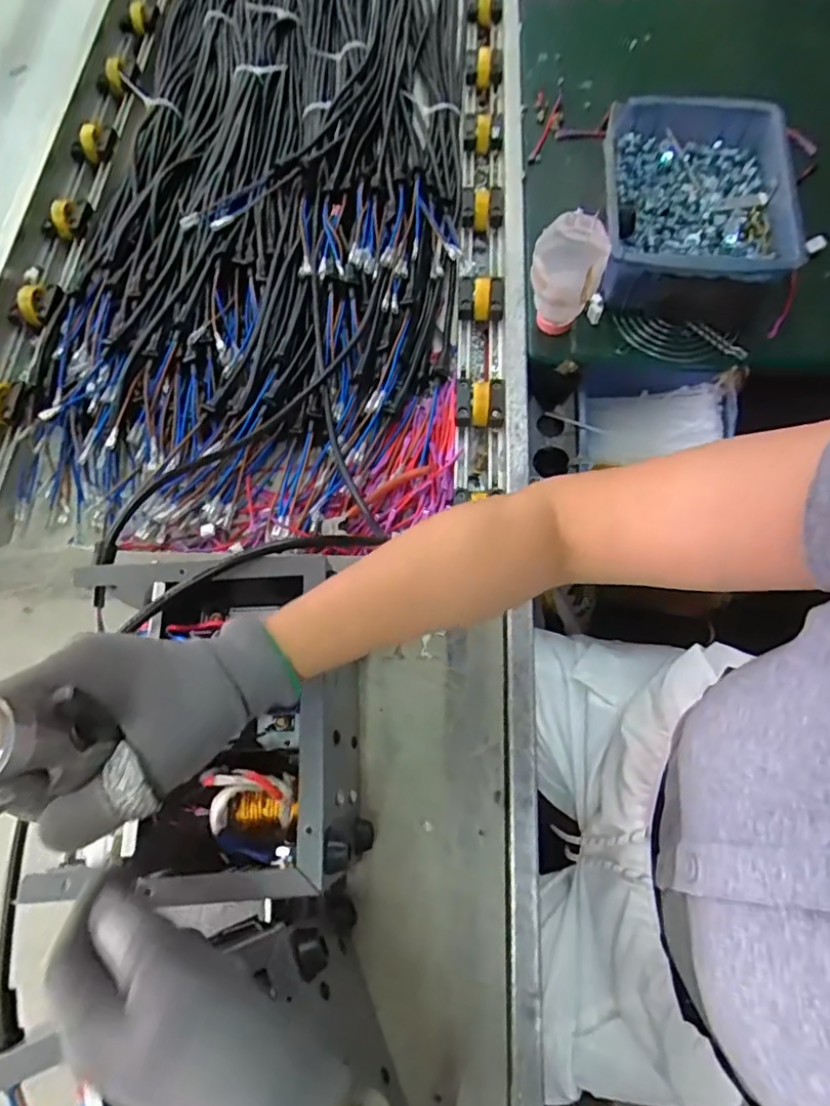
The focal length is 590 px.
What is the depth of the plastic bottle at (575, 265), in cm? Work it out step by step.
Edges: (588, 213), (544, 333)
Real size ≈ 12.7 cm
Size in the image = √((588 − 544)² + (333 − 213)²) = 128 px
Distance from the camera = focal length × real size / size in the image = 590 × 12.7 / 128 = 58.5 cm
